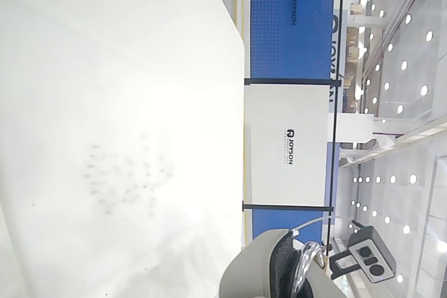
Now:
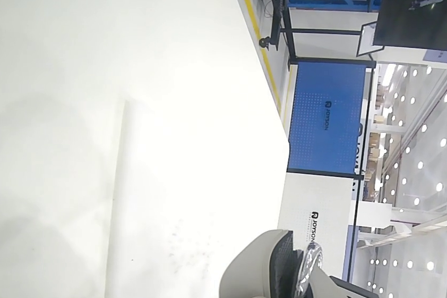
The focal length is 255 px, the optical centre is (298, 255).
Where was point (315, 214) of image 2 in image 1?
[290, 132]
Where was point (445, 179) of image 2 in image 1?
[430, 80]
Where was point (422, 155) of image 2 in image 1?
[406, 53]
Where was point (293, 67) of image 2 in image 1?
out of view
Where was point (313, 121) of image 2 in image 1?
[277, 15]
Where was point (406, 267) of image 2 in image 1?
[390, 182]
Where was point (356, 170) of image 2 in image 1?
[332, 76]
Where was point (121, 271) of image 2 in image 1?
[25, 219]
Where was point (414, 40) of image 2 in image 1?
out of view
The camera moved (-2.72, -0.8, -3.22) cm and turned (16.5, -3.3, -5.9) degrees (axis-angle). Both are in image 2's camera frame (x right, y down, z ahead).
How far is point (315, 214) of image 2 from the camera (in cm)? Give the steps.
Same point in image 1: (290, 132)
Lens distortion: small
With the camera's turn undone = (290, 132) rotated by (-16.5, 3.3, 5.9) degrees = (313, 214)
Shift in x = 313 - 315 = -2 px, too small to triangulate
Depth ~ 365.2 cm
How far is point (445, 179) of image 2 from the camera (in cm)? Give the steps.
Same point in image 1: (430, 80)
Lens distortion: too large to triangulate
Depth ~ 522.7 cm
